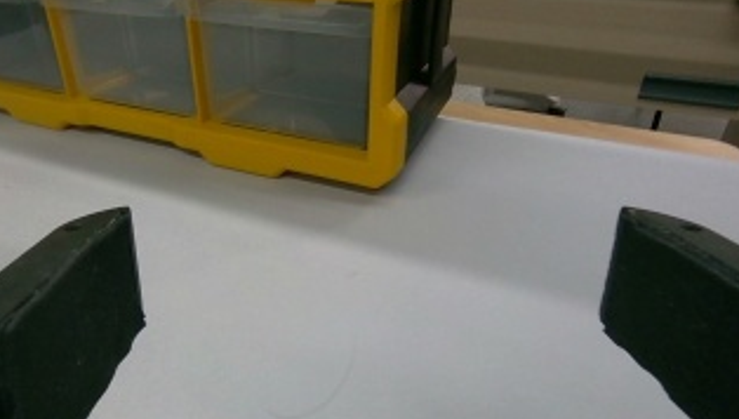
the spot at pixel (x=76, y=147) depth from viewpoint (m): 0.341
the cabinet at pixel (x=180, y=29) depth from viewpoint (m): 0.300
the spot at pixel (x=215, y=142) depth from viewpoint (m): 0.314
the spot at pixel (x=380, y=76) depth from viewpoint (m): 0.260
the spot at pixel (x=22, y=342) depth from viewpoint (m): 0.058
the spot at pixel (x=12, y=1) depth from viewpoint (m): 0.323
